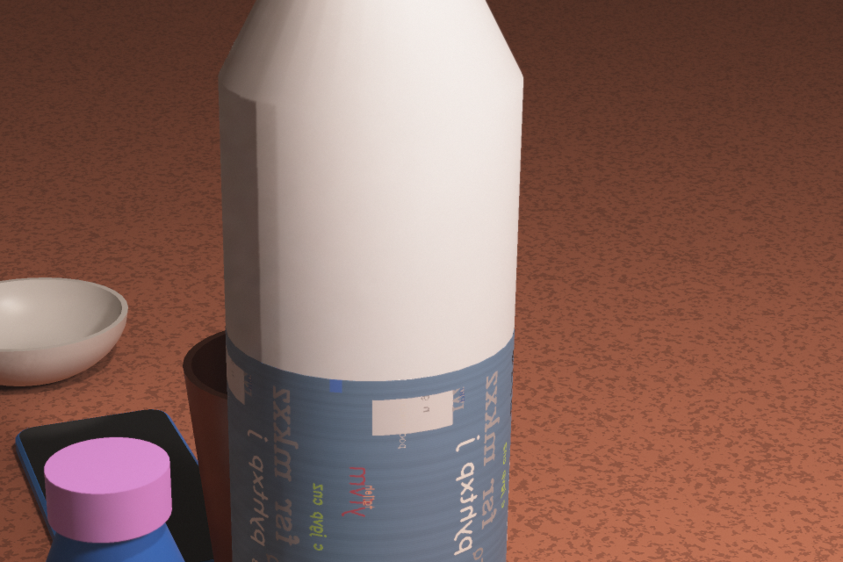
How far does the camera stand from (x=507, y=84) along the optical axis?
0.457m

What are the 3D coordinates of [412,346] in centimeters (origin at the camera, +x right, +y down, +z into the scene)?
(-0.3, 1.8, 46.0)

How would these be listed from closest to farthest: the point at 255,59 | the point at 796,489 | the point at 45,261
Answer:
1. the point at 255,59
2. the point at 796,489
3. the point at 45,261

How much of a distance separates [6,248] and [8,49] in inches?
22.24

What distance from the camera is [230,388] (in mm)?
495

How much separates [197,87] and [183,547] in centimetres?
80.1

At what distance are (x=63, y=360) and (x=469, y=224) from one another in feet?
1.307

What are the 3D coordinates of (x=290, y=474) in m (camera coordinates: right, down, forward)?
(-0.038, 0.056, 0.479)

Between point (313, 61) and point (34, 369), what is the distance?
0.407 m

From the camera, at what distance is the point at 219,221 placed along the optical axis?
1.075 meters

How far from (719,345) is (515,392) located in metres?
0.131

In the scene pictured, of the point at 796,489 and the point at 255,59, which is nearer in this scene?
the point at 255,59

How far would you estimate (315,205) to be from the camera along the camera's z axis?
446mm

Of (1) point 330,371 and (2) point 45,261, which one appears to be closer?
(1) point 330,371

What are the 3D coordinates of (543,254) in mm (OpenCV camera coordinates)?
(76, -17, 1024)

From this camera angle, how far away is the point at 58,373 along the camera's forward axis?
81.0 centimetres

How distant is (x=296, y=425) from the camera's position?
47.2 cm

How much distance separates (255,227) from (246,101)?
3.6cm

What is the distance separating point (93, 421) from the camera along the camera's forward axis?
0.772m

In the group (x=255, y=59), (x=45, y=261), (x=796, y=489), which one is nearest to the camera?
(x=255, y=59)

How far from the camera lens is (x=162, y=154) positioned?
3.993 feet

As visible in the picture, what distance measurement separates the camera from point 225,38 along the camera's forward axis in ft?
5.232

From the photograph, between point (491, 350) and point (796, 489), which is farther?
point (796, 489)
